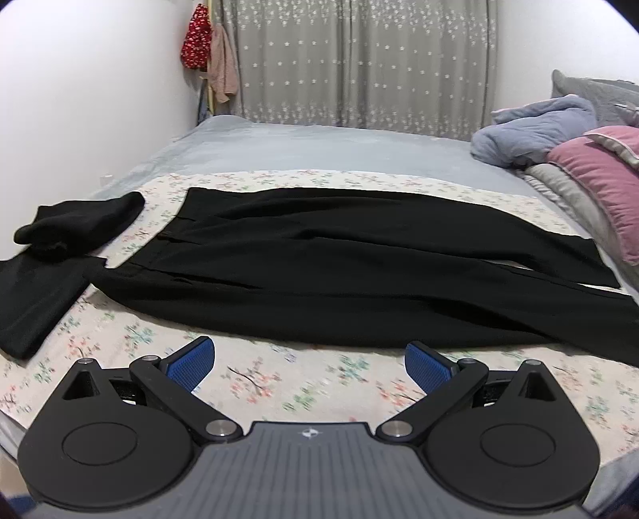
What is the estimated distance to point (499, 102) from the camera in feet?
5.68

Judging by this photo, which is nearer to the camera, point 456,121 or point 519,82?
point 519,82

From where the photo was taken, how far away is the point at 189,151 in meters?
1.03

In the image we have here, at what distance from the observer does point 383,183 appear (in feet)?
2.33

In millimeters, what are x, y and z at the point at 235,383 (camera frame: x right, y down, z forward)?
(-53, 78, 190)

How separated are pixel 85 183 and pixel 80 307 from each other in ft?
4.70

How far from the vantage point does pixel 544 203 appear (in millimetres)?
696

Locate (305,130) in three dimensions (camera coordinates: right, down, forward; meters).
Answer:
(-0.030, -0.656, 1.274)

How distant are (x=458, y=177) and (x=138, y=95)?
1.89m

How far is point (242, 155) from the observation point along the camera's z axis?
3.079 ft

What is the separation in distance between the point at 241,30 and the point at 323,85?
2.858ft

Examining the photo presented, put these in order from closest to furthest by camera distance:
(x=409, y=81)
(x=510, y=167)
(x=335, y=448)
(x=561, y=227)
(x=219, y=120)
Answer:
(x=335, y=448) < (x=561, y=227) < (x=510, y=167) < (x=219, y=120) < (x=409, y=81)

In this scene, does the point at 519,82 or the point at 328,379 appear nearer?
the point at 328,379

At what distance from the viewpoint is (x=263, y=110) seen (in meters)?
2.22

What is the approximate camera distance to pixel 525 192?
75.6cm

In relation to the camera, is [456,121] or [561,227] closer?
[561,227]

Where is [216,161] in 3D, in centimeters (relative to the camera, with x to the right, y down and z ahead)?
(-31.9, -36.9, 90.9)

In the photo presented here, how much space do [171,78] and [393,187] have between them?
6.730 ft

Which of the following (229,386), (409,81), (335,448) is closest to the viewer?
(335,448)

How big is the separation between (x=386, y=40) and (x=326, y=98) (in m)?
0.71

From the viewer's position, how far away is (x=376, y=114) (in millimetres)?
2120

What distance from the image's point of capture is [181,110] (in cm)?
193.3

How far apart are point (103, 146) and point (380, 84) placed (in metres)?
2.01
